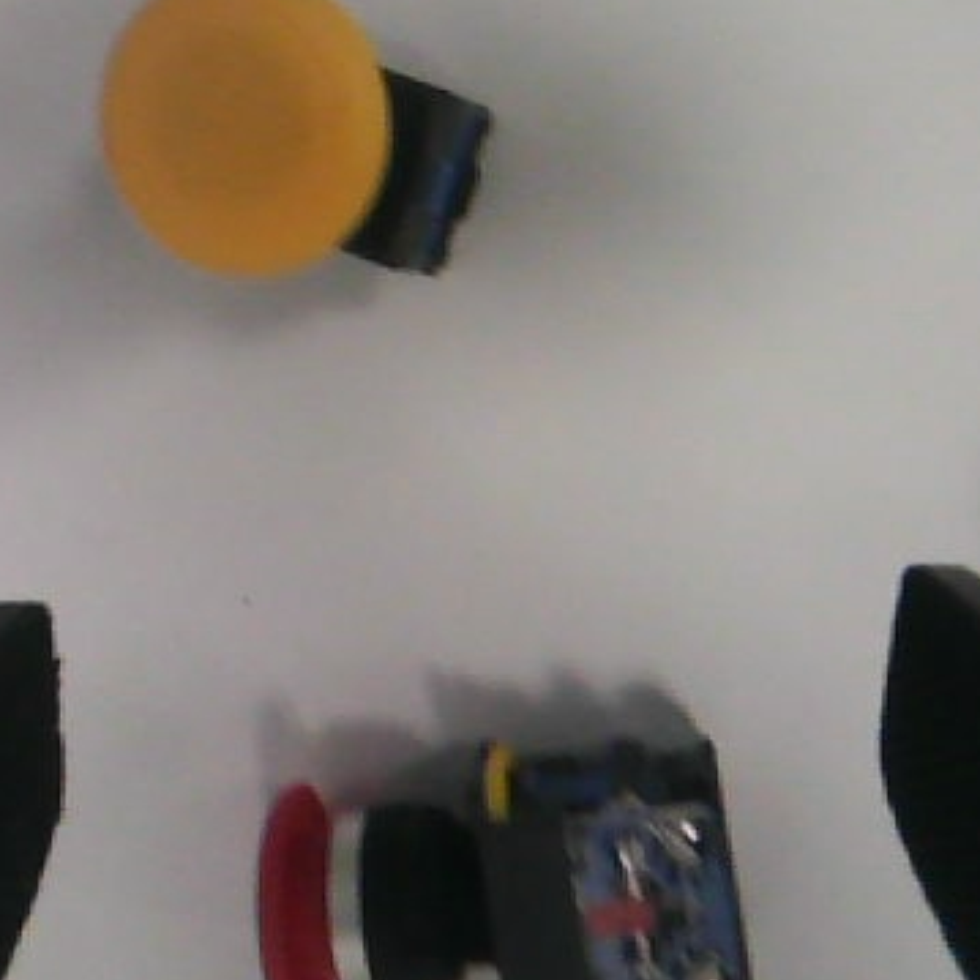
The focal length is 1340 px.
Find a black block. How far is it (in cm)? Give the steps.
Location: (421, 176)
Edge pixels: (399, 267), (441, 89)
Apparent size = √((441 - 399)² + (267 - 89)²) = 183 px
Actual size ≈ 2.9 cm
Distance from the camera = focal length × actual size / apparent size = 1340 × 2.9 / 183 = 21.2 cm
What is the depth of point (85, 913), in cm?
26.0
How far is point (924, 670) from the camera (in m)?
0.104
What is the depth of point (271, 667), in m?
0.250
